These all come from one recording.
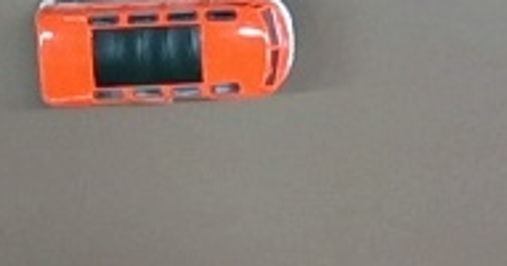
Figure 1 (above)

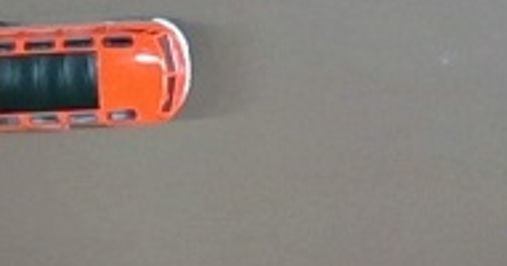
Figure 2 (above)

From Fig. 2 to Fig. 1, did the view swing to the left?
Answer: yes
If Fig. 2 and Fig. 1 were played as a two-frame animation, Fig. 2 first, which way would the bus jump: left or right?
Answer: right
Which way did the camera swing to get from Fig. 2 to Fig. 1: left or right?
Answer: left
